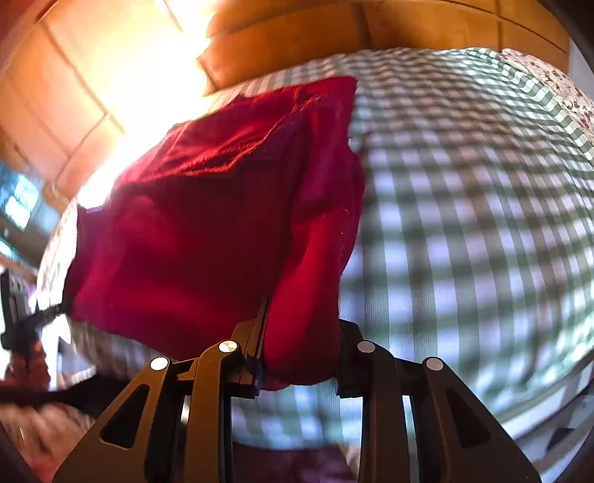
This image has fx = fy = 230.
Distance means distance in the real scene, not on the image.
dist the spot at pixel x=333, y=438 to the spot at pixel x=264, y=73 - 0.632 m.
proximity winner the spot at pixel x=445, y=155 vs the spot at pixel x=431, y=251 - The spot at pixel x=431, y=251.
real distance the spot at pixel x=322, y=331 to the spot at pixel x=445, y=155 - 0.196 m.
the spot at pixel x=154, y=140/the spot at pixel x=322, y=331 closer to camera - The spot at pixel x=322, y=331.
